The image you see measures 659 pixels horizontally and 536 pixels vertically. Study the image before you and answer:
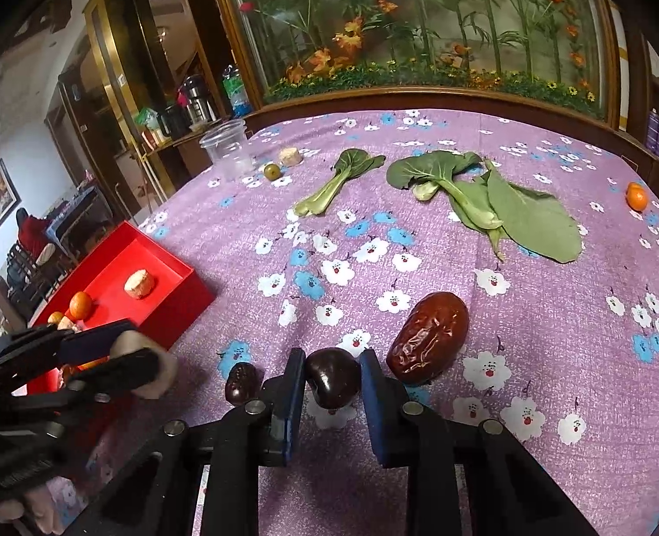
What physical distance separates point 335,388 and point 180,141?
1723 millimetres

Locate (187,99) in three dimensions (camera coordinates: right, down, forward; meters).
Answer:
(-0.942, -1.150, 1.356)

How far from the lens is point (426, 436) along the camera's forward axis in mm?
61

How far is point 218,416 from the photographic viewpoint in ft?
0.417

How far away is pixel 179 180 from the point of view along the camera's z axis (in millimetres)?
1860

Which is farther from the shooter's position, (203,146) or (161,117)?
(161,117)

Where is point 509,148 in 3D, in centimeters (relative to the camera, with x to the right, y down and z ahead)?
(26.9, -18.4, 30.8)

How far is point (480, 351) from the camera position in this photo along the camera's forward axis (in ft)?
0.409

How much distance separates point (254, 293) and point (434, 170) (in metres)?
0.212

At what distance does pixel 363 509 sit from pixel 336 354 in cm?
7.6

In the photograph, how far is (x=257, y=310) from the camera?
0.180 meters

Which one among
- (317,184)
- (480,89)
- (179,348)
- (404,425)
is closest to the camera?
(404,425)

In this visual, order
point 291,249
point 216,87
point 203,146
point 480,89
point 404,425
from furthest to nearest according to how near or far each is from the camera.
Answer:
point 216,87 > point 480,89 > point 203,146 > point 291,249 > point 404,425

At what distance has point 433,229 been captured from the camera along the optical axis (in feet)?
0.669

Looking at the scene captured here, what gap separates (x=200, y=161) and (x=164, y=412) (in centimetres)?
163.2

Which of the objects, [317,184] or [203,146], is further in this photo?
[203,146]

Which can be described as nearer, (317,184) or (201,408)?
(201,408)

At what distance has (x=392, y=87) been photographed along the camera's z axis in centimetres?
96.6

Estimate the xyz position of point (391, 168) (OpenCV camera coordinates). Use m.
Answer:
(0.070, -0.113, 0.284)

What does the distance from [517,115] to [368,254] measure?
114.2 cm

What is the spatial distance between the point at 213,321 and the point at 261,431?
13.2 centimetres

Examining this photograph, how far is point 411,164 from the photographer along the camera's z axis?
279 millimetres

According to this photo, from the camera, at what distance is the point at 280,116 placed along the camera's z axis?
4.025 feet
